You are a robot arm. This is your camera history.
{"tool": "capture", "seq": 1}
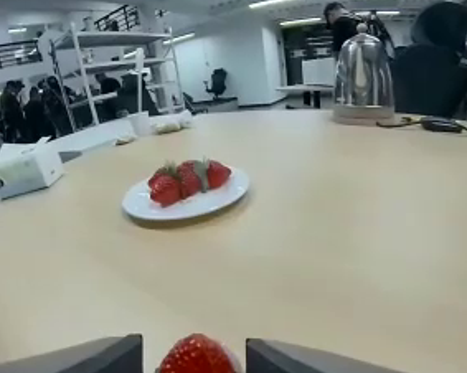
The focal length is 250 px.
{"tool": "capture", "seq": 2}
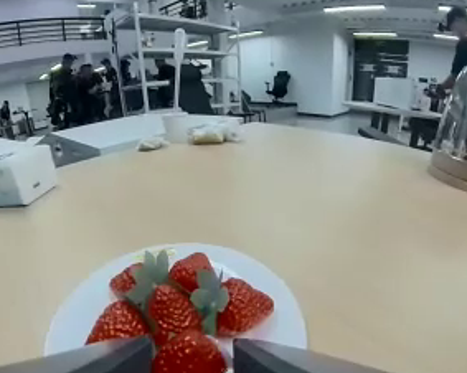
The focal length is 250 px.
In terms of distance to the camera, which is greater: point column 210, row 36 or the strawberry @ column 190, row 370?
Point column 210, row 36.

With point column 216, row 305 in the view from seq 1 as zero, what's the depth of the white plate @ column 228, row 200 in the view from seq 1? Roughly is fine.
4in.

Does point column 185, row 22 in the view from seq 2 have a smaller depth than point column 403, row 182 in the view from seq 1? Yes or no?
No.

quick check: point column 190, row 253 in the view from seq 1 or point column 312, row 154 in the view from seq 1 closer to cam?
Point column 190, row 253 in the view from seq 1.

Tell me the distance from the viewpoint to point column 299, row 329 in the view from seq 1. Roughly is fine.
5in.

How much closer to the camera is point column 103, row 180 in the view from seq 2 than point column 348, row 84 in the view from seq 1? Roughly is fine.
7in.

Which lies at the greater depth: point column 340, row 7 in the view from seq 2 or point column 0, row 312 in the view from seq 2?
Point column 340, row 7 in the view from seq 2.

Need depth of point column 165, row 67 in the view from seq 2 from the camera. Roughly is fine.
142in.

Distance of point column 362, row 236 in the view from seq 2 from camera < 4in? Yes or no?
No.

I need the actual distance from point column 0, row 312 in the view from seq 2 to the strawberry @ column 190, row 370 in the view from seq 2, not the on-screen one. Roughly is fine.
6in.

